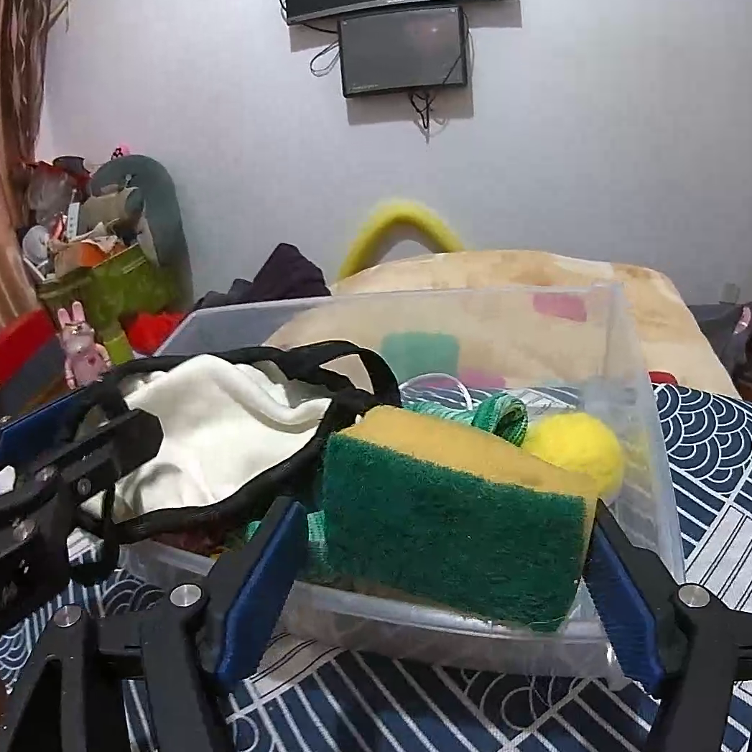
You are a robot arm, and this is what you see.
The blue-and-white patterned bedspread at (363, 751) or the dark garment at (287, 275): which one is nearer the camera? Pretty sure it's the blue-and-white patterned bedspread.
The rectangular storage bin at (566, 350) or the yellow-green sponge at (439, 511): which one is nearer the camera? Pretty sure it's the yellow-green sponge.
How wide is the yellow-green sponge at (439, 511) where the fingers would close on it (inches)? Roughly 1.8 in.
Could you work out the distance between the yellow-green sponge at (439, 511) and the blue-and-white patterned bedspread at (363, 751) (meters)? 0.110 m
